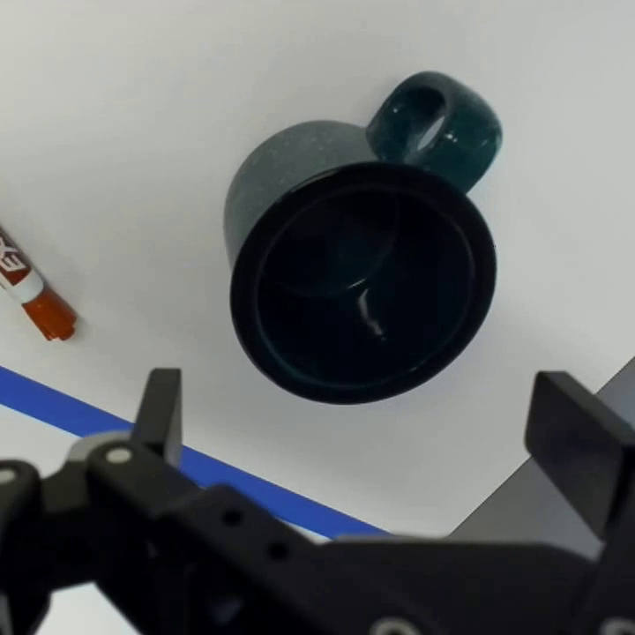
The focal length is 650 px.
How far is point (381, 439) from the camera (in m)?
0.40
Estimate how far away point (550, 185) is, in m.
0.33
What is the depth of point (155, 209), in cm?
31.4
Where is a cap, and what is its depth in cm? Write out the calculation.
Position in the image: (51, 314)
Endpoints: (37, 296), (70, 337)
Size in pixels = √((70 - 37)² + (337 - 296)²) = 53 px
True size ≈ 2.7 cm
Distance from the camera = focal length × true size / size in pixels = 650 × 2.7 / 53 = 33.1 cm
